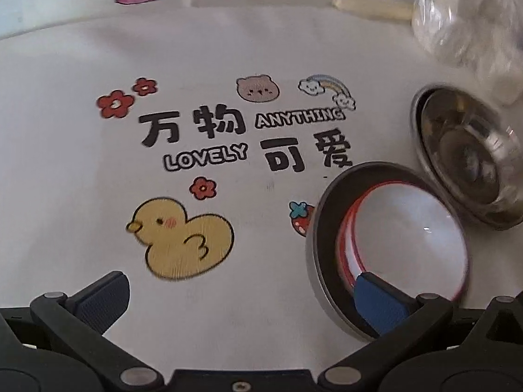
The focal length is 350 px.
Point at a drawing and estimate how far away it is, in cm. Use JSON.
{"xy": [184, 246], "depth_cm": 23.4}
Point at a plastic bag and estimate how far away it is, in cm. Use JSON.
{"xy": [474, 19], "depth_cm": 32.5}
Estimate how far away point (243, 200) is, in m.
0.256
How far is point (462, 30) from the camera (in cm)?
33.9
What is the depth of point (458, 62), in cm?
38.3
